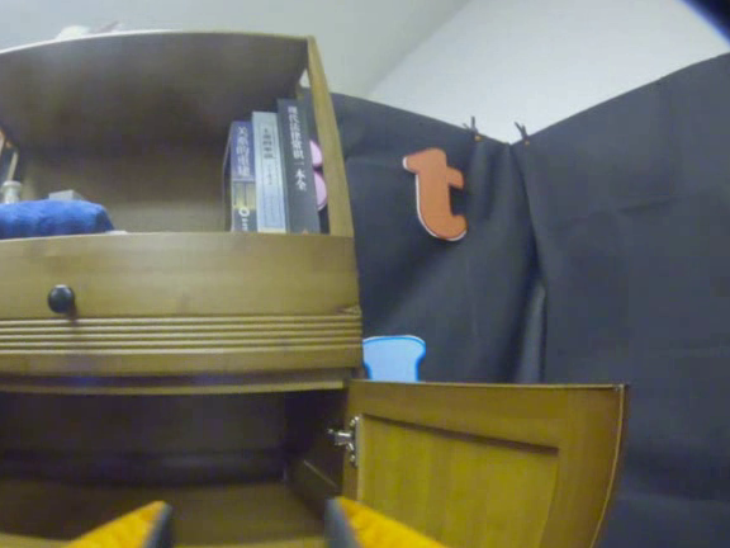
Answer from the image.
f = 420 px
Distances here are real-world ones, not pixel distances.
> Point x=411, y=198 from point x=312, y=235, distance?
Roughly 67.7 cm.
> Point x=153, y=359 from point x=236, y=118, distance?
Roughly 62.7 cm.
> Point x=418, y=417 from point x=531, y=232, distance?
Roughly 104.0 cm.
